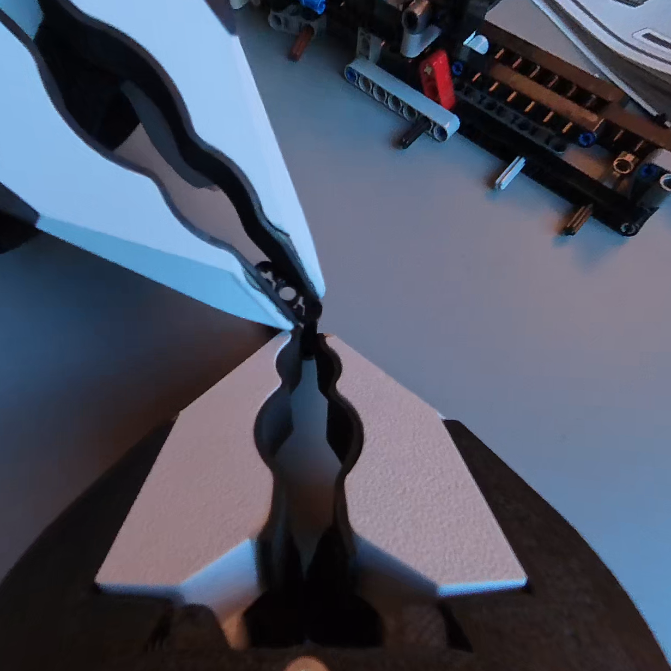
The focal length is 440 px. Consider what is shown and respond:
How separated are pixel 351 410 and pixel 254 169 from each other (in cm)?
6.3

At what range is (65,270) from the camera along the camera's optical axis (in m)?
0.167

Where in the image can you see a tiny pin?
(308, 348)

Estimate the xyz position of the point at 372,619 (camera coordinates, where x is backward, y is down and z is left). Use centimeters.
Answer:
(-12.4, 8.7, -1.1)

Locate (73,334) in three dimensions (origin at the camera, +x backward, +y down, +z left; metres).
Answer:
(-0.157, 0.001, 0.097)

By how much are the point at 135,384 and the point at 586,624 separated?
0.467 ft

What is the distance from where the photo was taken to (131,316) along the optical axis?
16.1 centimetres

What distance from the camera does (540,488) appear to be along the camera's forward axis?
5.59 inches

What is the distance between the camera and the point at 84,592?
0.057 metres

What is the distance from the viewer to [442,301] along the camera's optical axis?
16.8cm

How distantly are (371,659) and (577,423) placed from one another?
0.129 m

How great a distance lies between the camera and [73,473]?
13.8cm

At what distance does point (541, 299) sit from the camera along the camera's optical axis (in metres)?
0.169

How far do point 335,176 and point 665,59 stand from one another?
0.143 meters

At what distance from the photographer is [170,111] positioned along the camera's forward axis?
0.356ft
